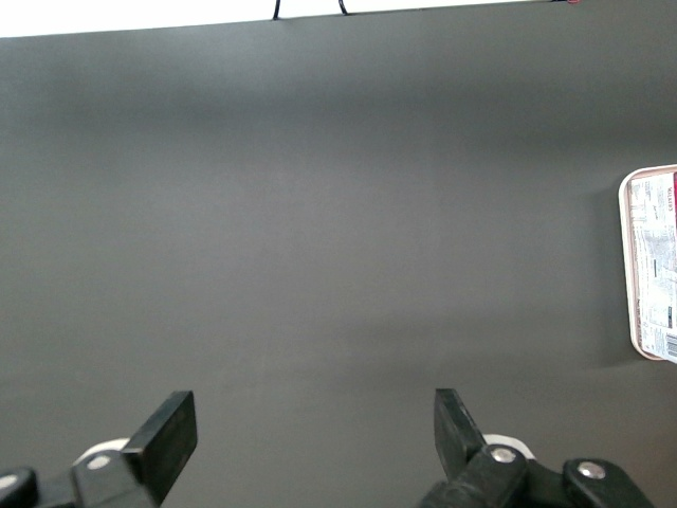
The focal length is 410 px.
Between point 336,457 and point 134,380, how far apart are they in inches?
12.32

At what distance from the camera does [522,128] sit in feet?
1.839

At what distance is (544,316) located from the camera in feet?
1.884

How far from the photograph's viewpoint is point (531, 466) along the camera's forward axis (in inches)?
3.89

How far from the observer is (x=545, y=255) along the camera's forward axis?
1.867ft

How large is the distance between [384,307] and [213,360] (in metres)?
0.256

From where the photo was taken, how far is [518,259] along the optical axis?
22.46 inches

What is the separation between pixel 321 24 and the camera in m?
0.562

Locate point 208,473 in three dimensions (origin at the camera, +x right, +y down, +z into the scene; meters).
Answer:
(-0.195, 0.316, 0.601)

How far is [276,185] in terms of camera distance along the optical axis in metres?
0.570

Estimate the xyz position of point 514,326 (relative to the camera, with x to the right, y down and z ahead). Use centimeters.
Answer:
(24.4, 9.4, 57.7)

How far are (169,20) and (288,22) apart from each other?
16.4cm

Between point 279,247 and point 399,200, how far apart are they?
7.03 inches

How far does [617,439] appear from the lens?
58.7 cm

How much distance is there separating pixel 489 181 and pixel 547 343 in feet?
0.796

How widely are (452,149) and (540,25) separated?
0.206m

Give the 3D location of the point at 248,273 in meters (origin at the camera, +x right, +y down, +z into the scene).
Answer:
(-0.131, 0.020, 0.577)

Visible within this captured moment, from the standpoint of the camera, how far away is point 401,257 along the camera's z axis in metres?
0.573

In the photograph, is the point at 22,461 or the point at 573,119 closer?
the point at 573,119
